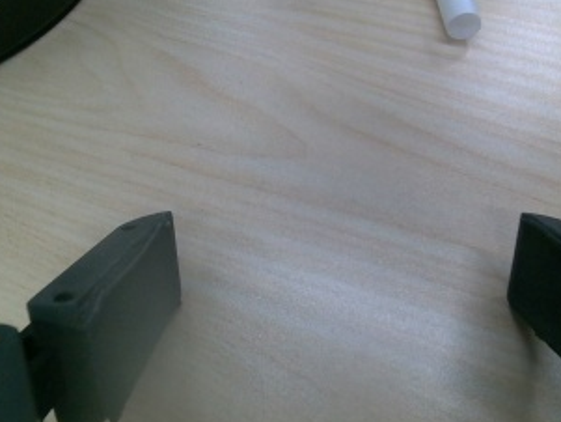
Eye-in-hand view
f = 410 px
Question: For the point at column 364, row 348 and the point at column 252, row 189, whose distance to the camera is larger?
Answer: point at column 252, row 189

Question: Which is closer to the camera if you compare the point at column 243, row 68 and the point at column 424, row 310?
Answer: point at column 424, row 310

Question: Please determine whether the point at column 506, row 64 is closer to the camera than the point at column 286, row 333.
Answer: no

Question: From where this photo was taken, how far away is the point at column 194, row 114? Answer in mm. A rough figure will do.
Answer: 134

Question: Find the distance between the point at column 252, row 189 and the point at column 424, row 310. Answer in mm. A rough figure will do.
Answer: 58

